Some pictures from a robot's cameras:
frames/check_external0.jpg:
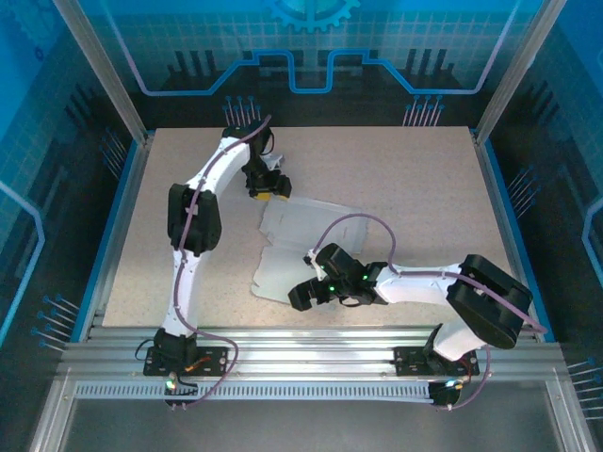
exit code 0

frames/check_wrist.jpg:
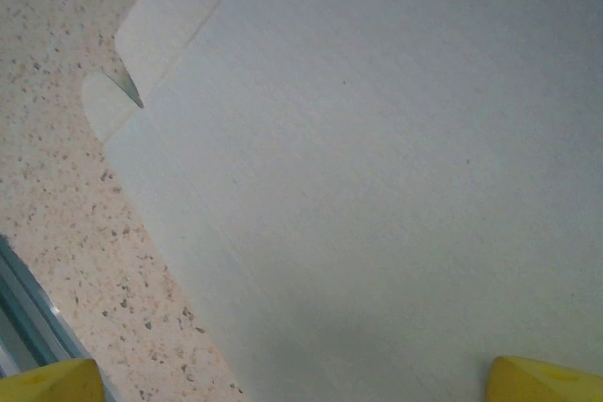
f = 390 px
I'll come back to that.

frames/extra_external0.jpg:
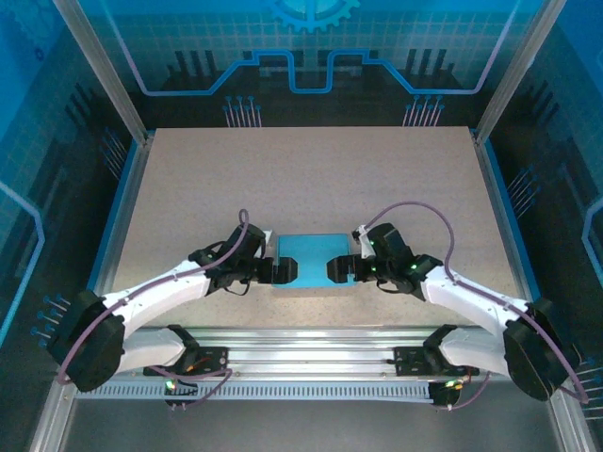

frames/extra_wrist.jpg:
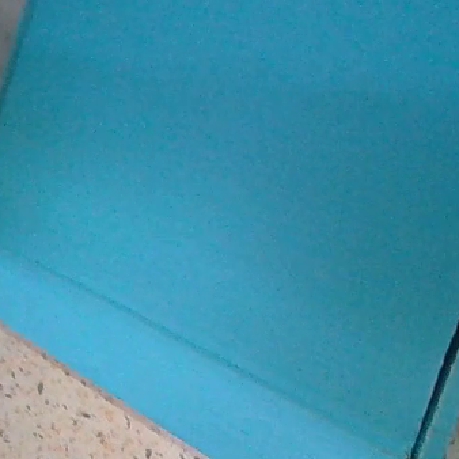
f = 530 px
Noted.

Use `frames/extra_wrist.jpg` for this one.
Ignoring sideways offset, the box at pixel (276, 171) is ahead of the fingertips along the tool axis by 82 mm.
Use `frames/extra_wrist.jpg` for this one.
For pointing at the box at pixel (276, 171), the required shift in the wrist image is up.
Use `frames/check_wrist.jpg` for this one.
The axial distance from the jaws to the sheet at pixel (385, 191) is 41 mm.
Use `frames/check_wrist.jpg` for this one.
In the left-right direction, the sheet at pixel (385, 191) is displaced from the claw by 28 mm right.
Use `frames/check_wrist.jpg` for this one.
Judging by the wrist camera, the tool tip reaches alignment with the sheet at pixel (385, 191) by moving up.
